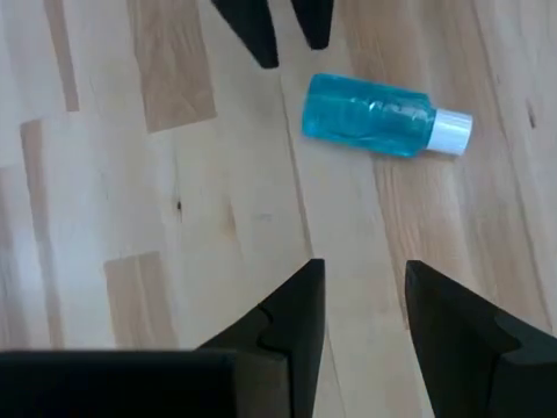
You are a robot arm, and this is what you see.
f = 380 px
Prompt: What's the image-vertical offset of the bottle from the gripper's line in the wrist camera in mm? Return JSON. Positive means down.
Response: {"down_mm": -31}

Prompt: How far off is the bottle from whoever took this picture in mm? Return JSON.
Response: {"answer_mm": 202}

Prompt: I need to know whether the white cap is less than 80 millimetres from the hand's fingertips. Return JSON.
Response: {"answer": false}

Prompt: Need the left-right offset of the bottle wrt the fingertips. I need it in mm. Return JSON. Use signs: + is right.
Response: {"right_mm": 16}

